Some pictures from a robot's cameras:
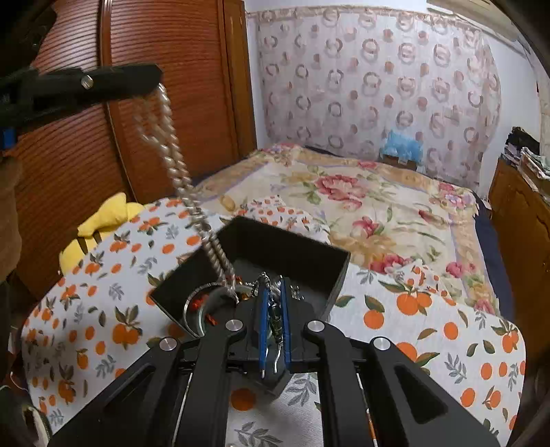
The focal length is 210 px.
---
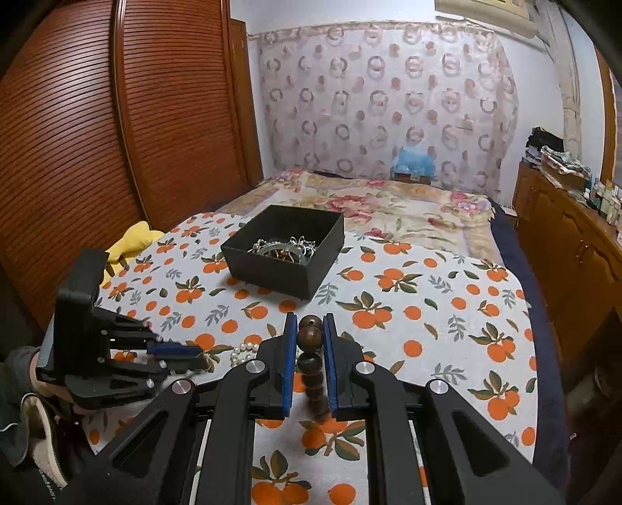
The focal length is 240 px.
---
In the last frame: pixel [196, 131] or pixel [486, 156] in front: Pixel [196, 131].
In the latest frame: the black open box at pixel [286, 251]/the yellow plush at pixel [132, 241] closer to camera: The black open box.
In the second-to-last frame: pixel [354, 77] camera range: 53.5 inches.
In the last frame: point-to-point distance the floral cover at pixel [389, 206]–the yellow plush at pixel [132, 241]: 43.9 inches.
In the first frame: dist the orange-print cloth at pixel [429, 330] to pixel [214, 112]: 49.5 inches.
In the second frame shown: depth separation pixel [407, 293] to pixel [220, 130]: 33.5 inches.
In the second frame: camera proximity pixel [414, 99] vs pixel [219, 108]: Pixel [219, 108].
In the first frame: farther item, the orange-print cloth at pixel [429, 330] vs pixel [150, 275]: Pixel [150, 275].
